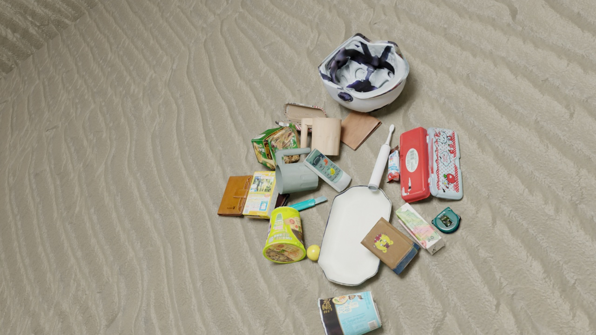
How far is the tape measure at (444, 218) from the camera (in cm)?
100.2
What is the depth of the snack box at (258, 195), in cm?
123.5
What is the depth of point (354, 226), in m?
1.060
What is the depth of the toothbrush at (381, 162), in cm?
114.1
